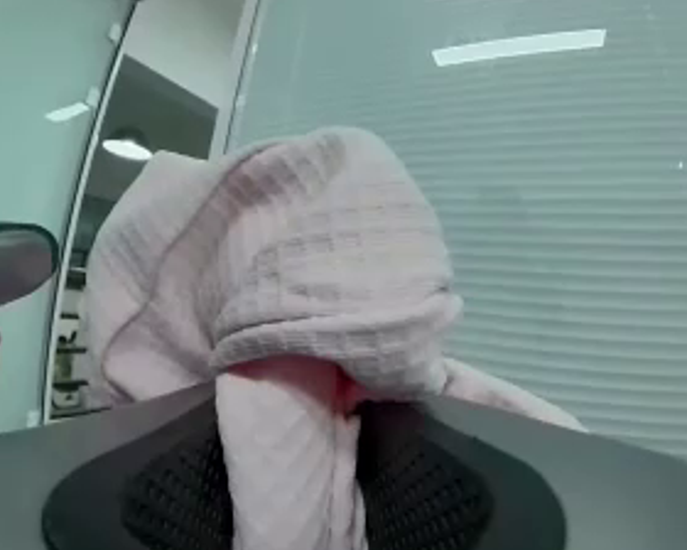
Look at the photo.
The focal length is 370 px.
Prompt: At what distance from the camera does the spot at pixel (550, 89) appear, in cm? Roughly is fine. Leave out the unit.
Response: 51

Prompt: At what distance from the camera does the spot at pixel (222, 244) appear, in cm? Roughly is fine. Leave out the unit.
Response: 10

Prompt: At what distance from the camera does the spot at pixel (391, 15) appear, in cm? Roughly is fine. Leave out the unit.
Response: 65

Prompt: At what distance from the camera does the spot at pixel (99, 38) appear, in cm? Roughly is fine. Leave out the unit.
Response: 118

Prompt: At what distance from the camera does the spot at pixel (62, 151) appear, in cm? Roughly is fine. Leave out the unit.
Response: 118

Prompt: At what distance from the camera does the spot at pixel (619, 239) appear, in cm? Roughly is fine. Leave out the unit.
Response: 47

